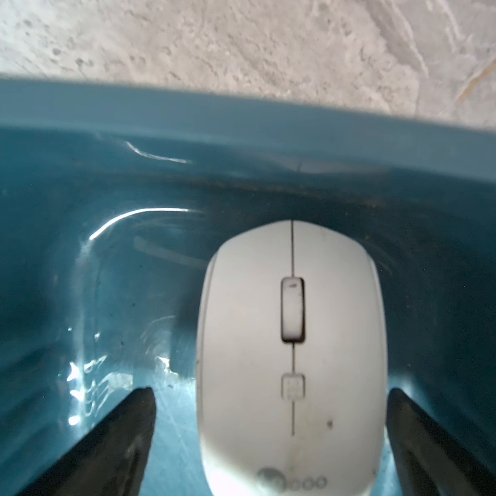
Using the camera on my hand, how far up or down is the white mouse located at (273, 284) from where I point (centimetres)? A rough figure will do. The TCP, moving up or down in the tool frame to center on the white mouse, needs to go 5 cm up.
